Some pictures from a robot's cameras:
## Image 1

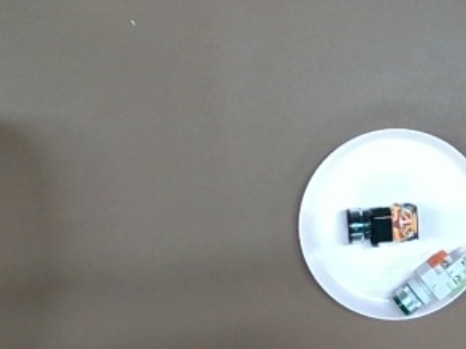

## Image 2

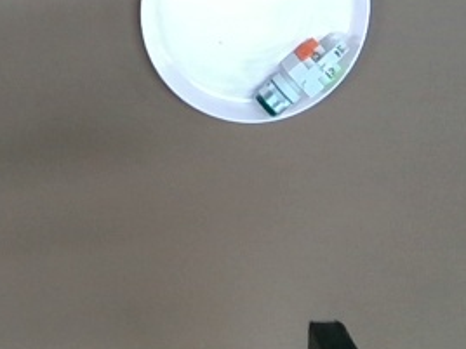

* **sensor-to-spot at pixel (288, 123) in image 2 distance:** 59 centimetres
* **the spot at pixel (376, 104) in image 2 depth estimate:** 59 centimetres
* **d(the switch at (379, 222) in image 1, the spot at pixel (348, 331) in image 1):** 12 centimetres
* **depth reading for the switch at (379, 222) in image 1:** 56 centimetres
